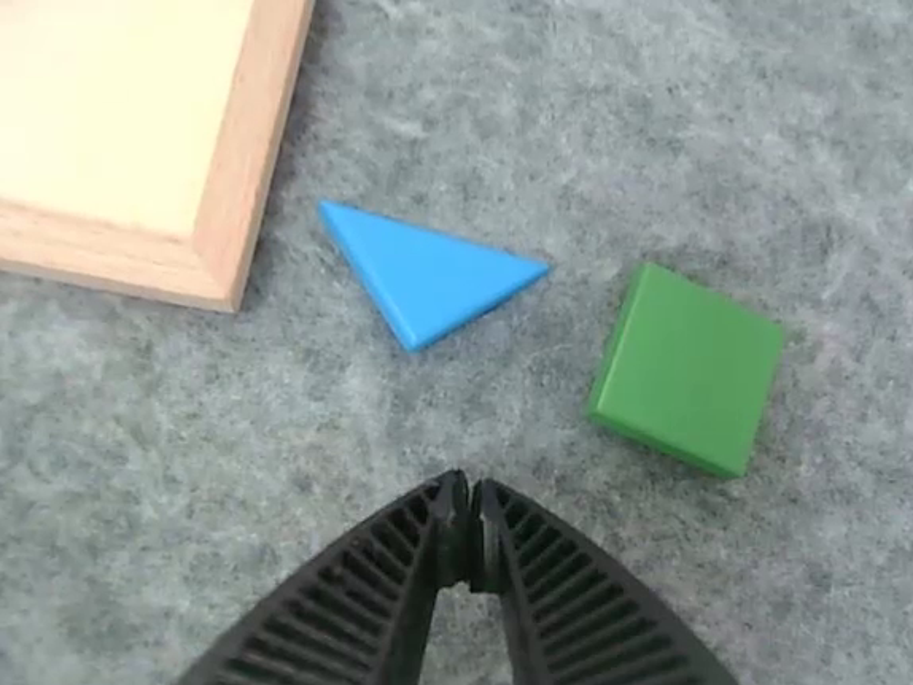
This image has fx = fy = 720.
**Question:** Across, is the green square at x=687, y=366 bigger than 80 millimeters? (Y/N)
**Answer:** N

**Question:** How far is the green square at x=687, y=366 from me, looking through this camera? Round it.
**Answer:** Roughly 15 centimeters

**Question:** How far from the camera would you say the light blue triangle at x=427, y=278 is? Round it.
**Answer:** Roughly 14 centimeters

